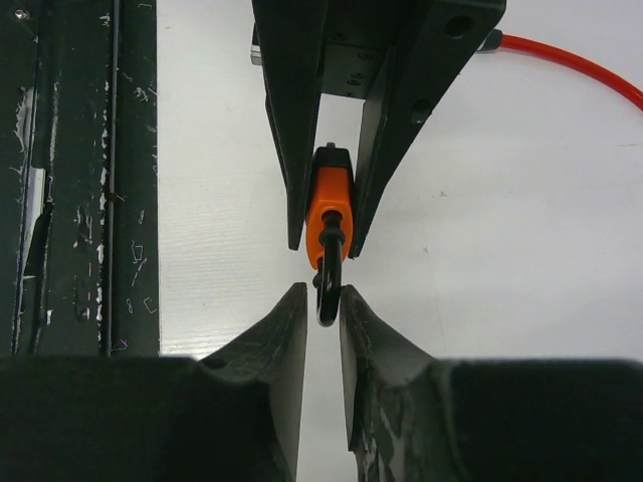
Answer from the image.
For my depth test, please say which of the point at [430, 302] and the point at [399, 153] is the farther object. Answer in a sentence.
The point at [430, 302], it's more distant.
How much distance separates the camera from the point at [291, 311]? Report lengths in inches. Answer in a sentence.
Its depth is about 4.4 inches.
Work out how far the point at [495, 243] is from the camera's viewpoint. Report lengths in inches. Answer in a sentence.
It's about 14.9 inches away.
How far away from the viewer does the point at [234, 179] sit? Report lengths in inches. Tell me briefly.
About 14.1 inches.
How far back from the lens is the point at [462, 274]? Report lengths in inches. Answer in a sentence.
I'd say 14.4 inches.
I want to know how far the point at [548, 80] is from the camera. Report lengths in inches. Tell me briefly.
Somewhere near 17.4 inches.
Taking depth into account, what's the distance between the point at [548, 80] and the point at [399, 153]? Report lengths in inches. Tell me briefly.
Roughly 15.7 inches in a straight line.
